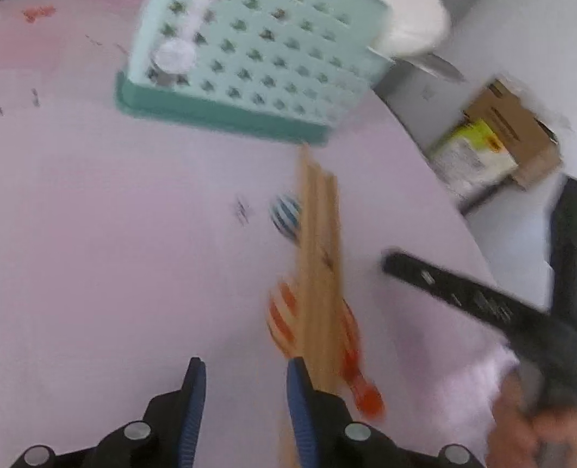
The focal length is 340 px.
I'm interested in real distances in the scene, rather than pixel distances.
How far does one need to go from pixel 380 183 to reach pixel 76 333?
27.8 cm

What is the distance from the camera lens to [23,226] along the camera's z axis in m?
0.115

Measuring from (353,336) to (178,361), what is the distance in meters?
0.101

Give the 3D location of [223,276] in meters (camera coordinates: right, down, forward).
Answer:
(-0.031, 0.020, 0.158)

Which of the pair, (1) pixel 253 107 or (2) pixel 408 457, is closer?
(2) pixel 408 457

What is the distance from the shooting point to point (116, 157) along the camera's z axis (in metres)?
0.164

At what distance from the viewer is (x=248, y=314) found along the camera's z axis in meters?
0.154

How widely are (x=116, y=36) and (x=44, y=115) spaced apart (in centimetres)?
14.8

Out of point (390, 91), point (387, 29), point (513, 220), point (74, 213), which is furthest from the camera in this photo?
point (390, 91)

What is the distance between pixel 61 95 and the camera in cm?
16.9

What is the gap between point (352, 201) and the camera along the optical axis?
0.262 m

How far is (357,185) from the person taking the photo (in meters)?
0.280

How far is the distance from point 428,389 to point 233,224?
16.8cm

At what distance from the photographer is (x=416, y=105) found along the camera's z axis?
2.034 metres

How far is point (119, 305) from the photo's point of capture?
12.2 centimetres

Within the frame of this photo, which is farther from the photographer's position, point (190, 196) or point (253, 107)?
point (253, 107)

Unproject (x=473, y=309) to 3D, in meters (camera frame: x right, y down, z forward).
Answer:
(0.097, 0.034, 0.151)

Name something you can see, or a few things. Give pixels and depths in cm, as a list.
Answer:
- chopsticks (321,271): 19.3 cm
- basket (253,49): 18.2 cm
